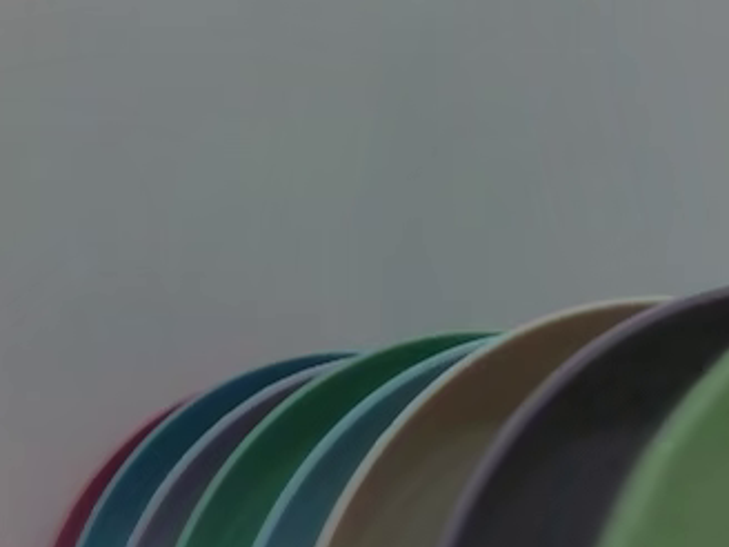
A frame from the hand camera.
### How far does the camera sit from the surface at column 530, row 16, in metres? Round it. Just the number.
0.49

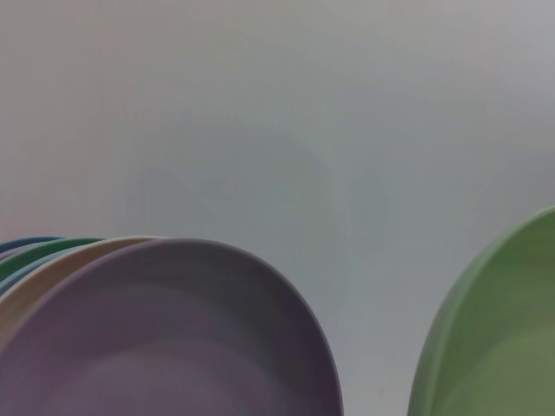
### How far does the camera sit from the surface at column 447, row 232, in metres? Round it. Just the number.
0.56

